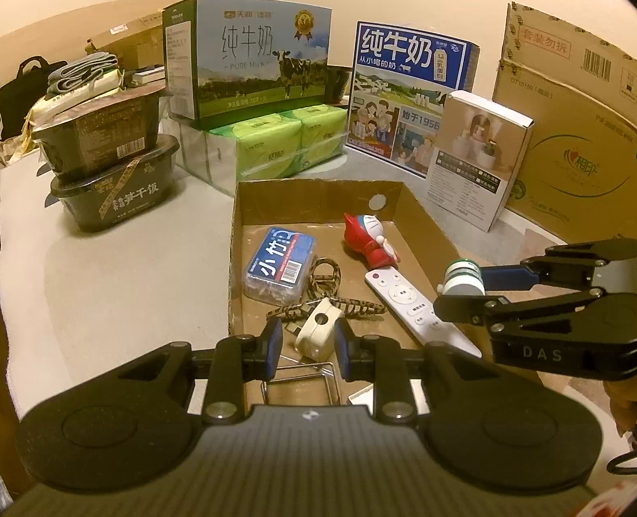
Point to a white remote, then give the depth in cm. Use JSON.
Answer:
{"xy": [407, 302], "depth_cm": 27.9}

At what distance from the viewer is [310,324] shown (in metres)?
0.212

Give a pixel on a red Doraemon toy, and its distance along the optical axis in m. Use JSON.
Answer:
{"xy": [370, 241], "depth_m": 0.314}

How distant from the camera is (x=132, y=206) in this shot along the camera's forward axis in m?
0.358

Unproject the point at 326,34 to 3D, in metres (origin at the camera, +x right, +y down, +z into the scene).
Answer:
(0.018, -0.400, 0.430)

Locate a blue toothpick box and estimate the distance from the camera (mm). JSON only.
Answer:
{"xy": [279, 265], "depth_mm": 275}

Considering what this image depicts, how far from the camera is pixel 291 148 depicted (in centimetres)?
44.0

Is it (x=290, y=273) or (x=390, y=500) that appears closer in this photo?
(x=390, y=500)

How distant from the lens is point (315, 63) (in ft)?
1.493

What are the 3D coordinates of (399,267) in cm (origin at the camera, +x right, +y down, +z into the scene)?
(9.3, 1.0, 33.7)

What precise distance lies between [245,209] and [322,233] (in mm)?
97

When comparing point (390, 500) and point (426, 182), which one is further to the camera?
point (426, 182)

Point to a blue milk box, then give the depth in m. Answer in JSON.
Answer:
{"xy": [407, 92], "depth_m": 0.463}

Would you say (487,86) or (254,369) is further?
(487,86)

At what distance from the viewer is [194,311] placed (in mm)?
268

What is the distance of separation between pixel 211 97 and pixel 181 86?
56mm

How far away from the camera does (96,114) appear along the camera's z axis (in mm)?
248

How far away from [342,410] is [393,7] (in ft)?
4.435

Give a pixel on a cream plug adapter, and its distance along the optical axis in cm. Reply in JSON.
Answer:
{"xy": [318, 330], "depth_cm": 21.0}

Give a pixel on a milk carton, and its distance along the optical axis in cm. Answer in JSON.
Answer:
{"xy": [253, 60], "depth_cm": 36.4}

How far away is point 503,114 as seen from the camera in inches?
12.75

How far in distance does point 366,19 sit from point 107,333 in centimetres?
137.2

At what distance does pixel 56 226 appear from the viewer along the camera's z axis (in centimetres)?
33.5
